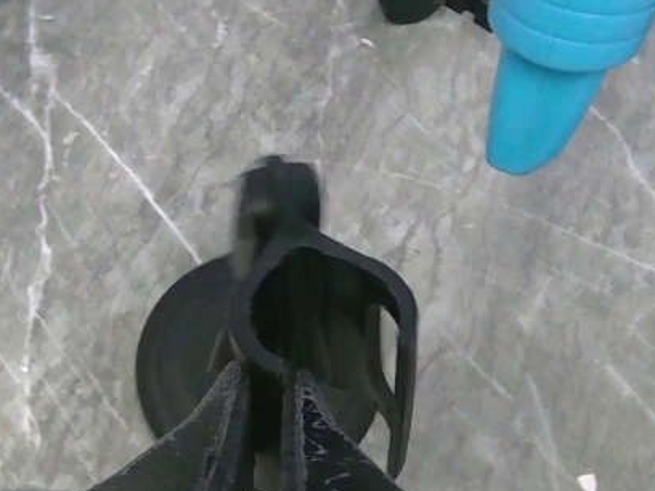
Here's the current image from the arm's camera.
Operator: Please verify whether the lens is less than 15 cm from pixel column 599, row 355. Yes or no?
Robot: No
Operator: Please verify whether the lens is less than 9 cm from pixel column 281, row 262. Yes or no?
Robot: No
Operator: Please verify whether the lens is less than 70 cm from pixel column 172, row 40. Yes or no?
Robot: Yes
Operator: Please verify whether the lens is less than 64 cm from pixel column 458, row 409. Yes or no?
Robot: Yes
Operator: Please verify whether the lens is less than 20 cm from pixel column 305, row 61. Yes or no?
Robot: No
Operator: Please verify whether the lens is less than 10 cm from pixel column 85, row 443. Yes or no?
Robot: No
Operator: What distance is pixel column 154, row 324 from the camera at, in centimetres? Number only.
Robot: 33
